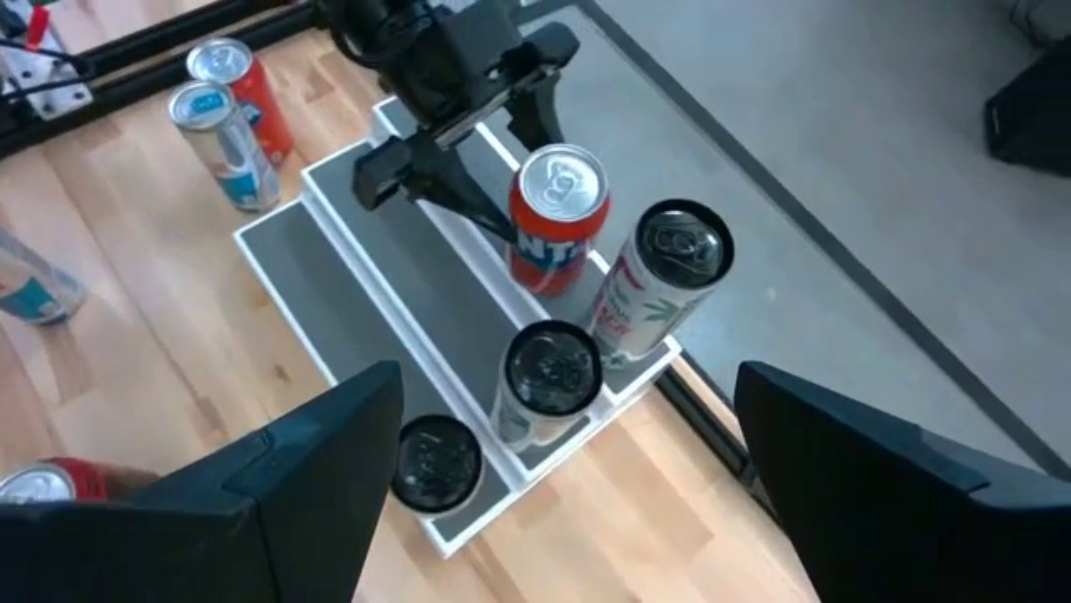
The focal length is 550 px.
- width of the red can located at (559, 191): 6cm
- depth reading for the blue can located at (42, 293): 46cm
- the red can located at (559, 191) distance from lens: 33cm
